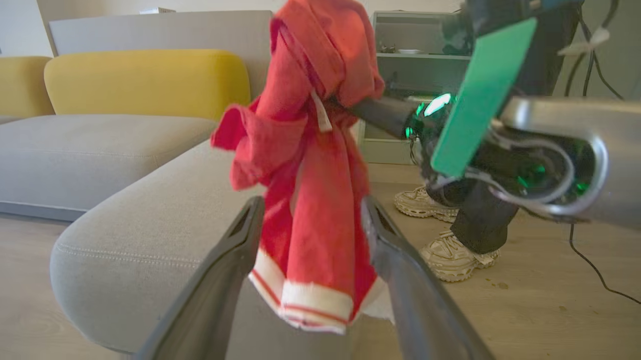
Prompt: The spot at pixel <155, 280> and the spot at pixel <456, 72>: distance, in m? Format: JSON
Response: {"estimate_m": 1.569}

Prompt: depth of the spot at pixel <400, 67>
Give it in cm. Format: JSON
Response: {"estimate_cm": 135.9}

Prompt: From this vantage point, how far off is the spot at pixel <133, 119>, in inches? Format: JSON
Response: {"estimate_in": 42.1}

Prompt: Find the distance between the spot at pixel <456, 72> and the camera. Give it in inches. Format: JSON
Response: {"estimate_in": 52.2}

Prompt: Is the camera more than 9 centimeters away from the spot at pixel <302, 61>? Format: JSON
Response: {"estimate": true}

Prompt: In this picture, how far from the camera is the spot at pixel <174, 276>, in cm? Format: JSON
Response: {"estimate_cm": 36.6}

